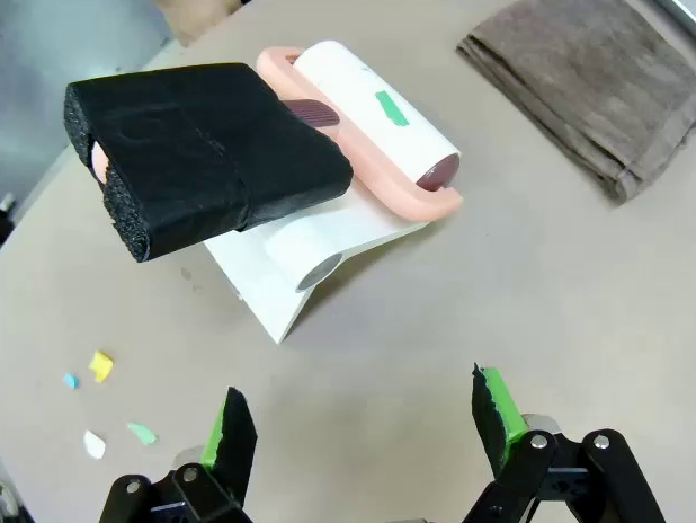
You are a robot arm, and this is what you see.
distance camera to pixel (x=339, y=161):
15.7 cm.
distance from camera to pixel (x=493, y=83):
25.2 cm.
more distant of pixel (x=653, y=316) / pixel (x=305, y=47):
Pixel (x=305, y=47).
pixel (x=385, y=372) vs pixel (x=243, y=186) nearer camera:
Pixel (x=243, y=186).
